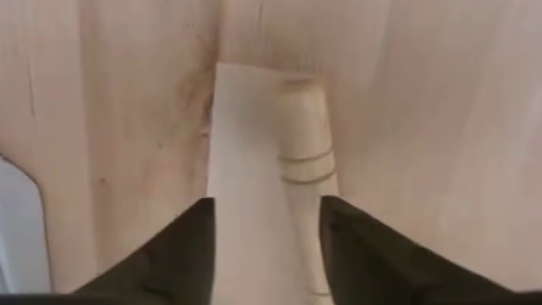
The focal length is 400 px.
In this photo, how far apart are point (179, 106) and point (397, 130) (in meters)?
0.068

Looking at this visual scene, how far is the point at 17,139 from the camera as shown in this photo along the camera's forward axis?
0.138 metres

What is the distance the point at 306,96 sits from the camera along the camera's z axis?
11.2cm

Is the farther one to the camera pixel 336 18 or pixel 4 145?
pixel 4 145

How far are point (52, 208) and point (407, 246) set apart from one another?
134 mm

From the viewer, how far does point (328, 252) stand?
9.9 centimetres

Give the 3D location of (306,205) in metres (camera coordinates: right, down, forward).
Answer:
(0.011, 0.016, 0.121)

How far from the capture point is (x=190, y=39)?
0.116 meters

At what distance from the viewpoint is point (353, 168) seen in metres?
0.127

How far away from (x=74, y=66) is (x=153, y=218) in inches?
2.40

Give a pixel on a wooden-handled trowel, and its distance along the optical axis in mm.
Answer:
(308, 185), 119 mm

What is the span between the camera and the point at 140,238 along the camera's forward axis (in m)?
0.150

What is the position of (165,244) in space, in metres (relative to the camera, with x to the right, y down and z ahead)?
(-0.020, 0.017, 0.072)

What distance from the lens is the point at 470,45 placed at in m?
0.108

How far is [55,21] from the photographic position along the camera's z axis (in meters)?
0.118

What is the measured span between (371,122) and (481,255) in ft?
0.193

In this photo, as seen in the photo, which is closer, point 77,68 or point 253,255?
point 77,68

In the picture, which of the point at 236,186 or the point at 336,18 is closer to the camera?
the point at 336,18
